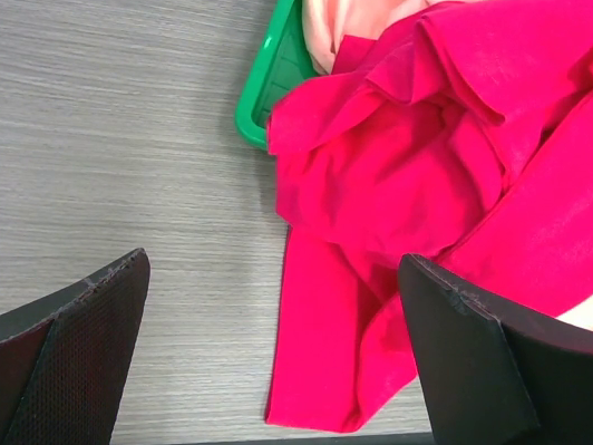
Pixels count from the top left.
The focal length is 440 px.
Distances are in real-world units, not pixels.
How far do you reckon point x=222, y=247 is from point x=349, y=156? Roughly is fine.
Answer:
Around 129mm
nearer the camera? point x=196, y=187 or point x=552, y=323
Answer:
Point x=552, y=323
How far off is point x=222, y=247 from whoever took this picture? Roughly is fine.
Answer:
Around 349mm
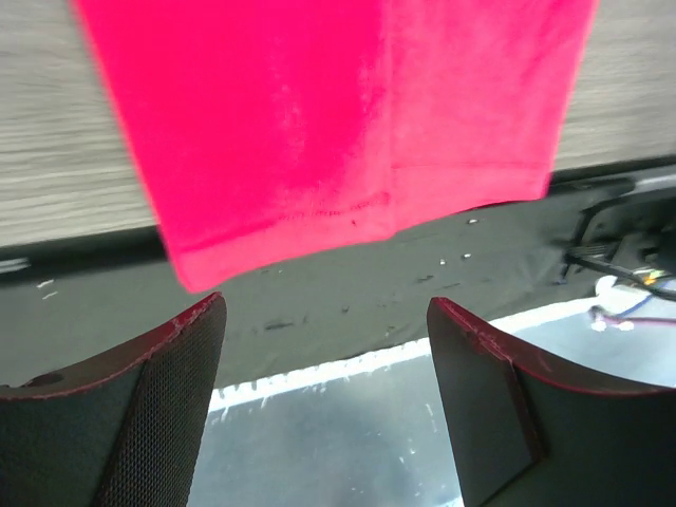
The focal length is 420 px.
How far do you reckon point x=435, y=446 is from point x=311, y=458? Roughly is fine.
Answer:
Around 140mm
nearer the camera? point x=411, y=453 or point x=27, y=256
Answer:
Point x=27, y=256
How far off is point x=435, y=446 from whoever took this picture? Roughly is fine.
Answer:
Around 423mm
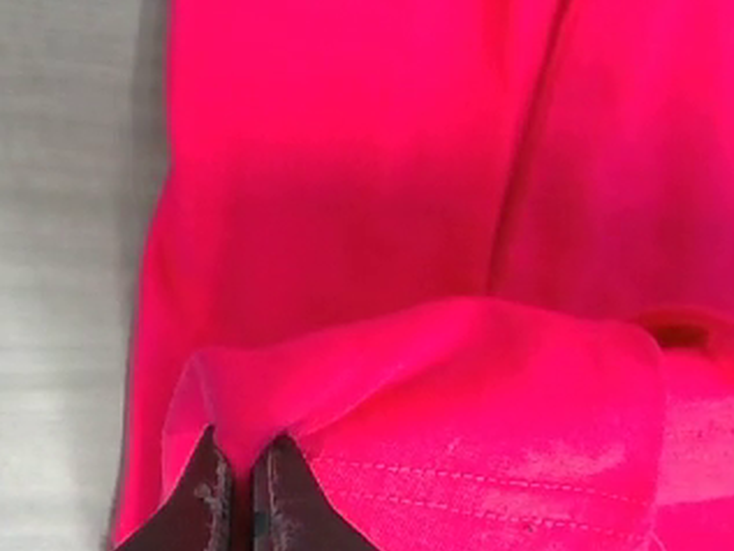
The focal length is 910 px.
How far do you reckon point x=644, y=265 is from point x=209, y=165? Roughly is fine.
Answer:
Around 135mm
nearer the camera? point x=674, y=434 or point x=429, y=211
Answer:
Point x=674, y=434
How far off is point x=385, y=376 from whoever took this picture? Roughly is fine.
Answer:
Around 155mm
